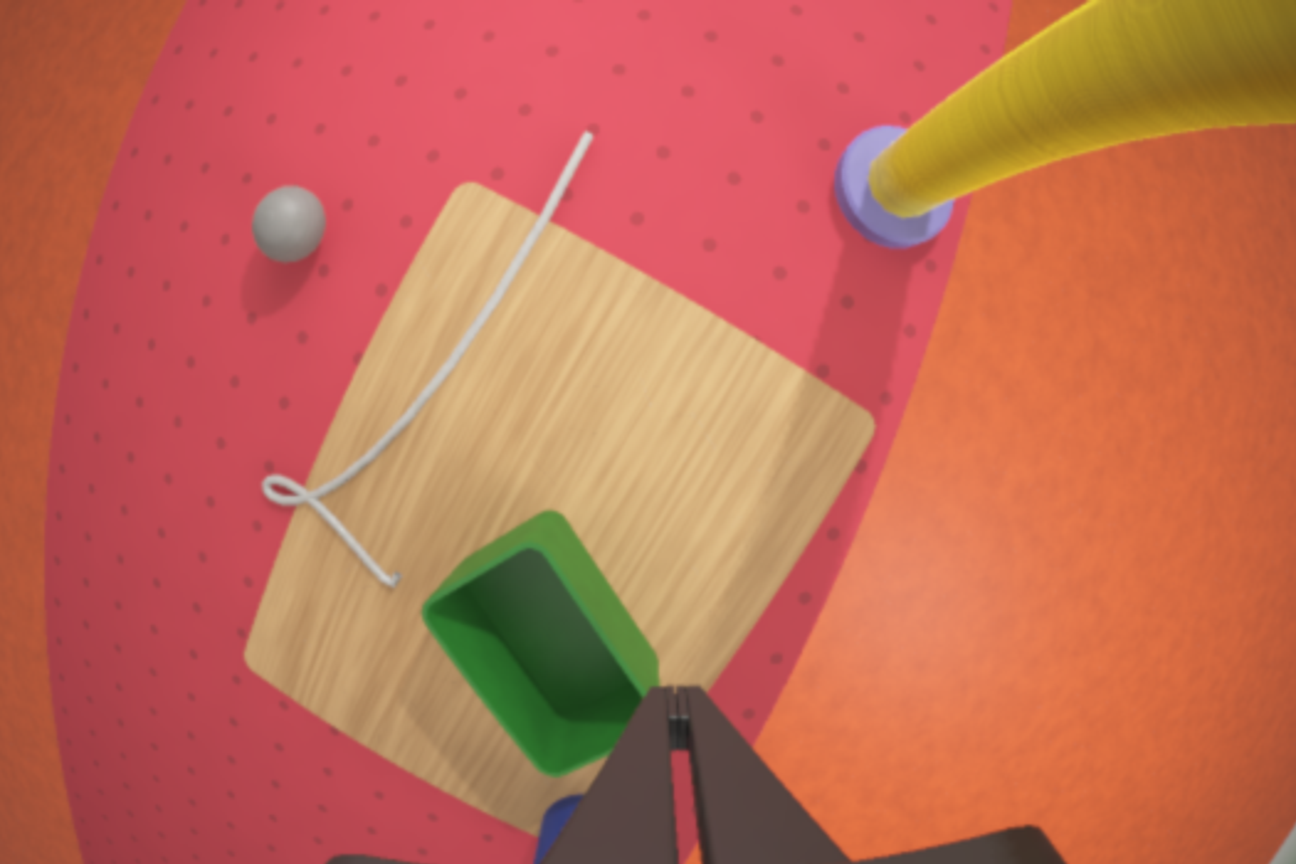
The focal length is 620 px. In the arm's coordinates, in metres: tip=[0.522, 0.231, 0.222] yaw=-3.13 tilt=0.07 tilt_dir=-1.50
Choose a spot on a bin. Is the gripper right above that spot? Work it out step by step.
Bin: pixel (544, 643)
Where the gripper would land: (653, 499)
Error right in the image ≈ -0.082 m
Error up in the image ≈ -0.110 m
Image right, in the arm's axes = (cos(yaw), sin(yaw)) = (cos(-3.13), sin(-3.13)) = (-1.000, -0.012)
Image up, in the arm's axes = (-sin(yaw), cos(yaw)) = (0.012, -1.000)
Move = error right * image right + error up * image up = -0.082 * (-1.000, -0.012) + (-0.110) * (0.012, -1.000) = (0.081, 0.111) m
Goal = tip + move = (0.522, 0.231) + (0.081, 0.111) = (0.603, 0.342) m
Length of the move = sqrt(0.081^2 + 0.111^2) = 0.137 m
Lined up (within 0.02 m)? 0.137 >= 0.02, so no
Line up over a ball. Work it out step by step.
Ball: pixel (290, 223)
Where the gripper would land: (653, 499)
Error right in the image ≈ -0.247 m
Error up in the image ≈ 0.201 m
Image right, in the arm's axes = (cos(yaw), sin(yaw)) = (cos(-3.13), sin(-3.13)) = (-1.000, -0.012)
Image up, in the arm's axes = (-sin(yaw), cos(yaw)) = (0.012, -1.000)
Move = error right * image right + error up * image up = -0.247 * (-1.000, -0.012) + 0.201 * (0.012, -1.000) = (0.249, -0.198) m
Goal = tip + move = (0.522, 0.231) + (0.249, -0.198) = (0.771, 0.033) m
Length of the move = sqrt(0.249^2 + (-0.198)^2) = 0.318 m
Already lined up (within 0.02 m)? 0.318 >= 0.02, so no
